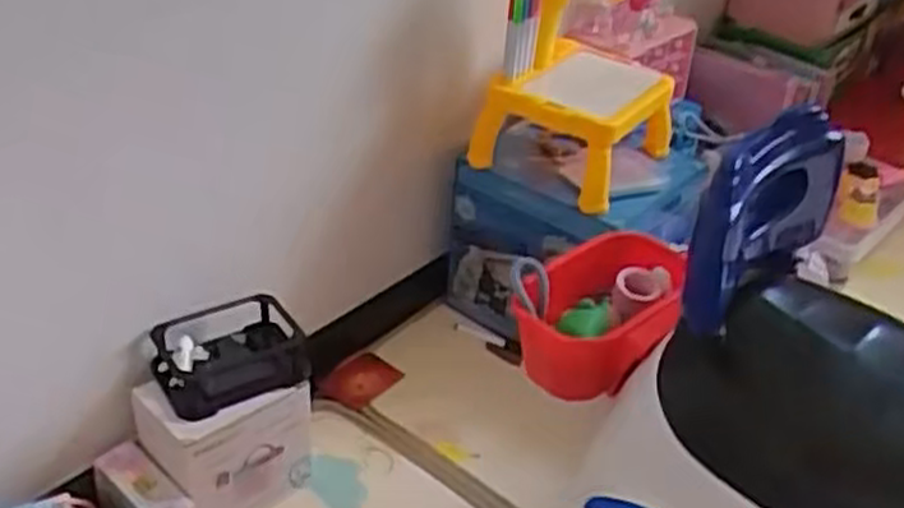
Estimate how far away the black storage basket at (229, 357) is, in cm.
94.7
